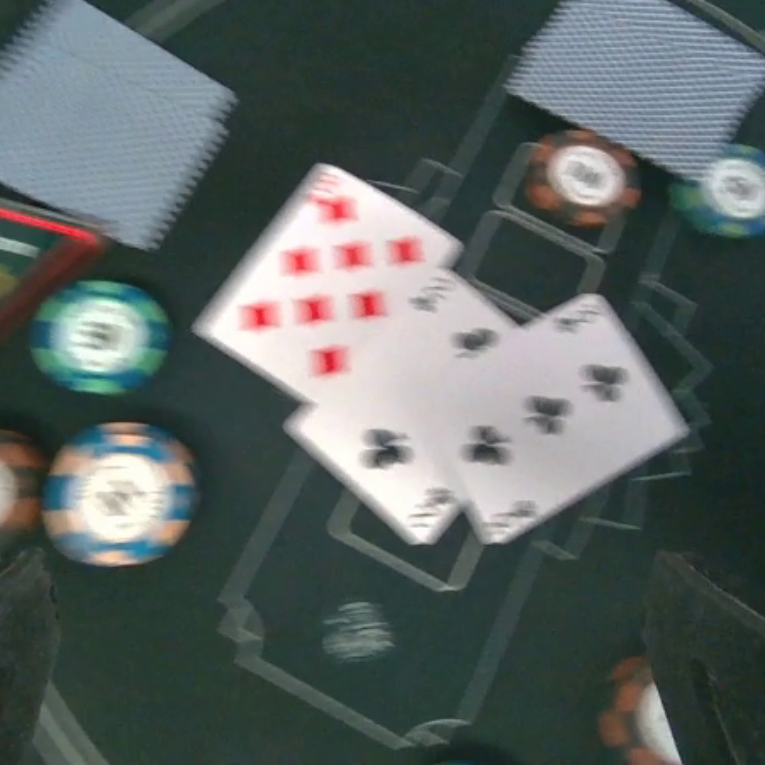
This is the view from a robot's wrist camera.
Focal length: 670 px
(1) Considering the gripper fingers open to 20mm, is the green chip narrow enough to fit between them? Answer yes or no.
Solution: no
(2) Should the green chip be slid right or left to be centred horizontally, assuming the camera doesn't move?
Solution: right
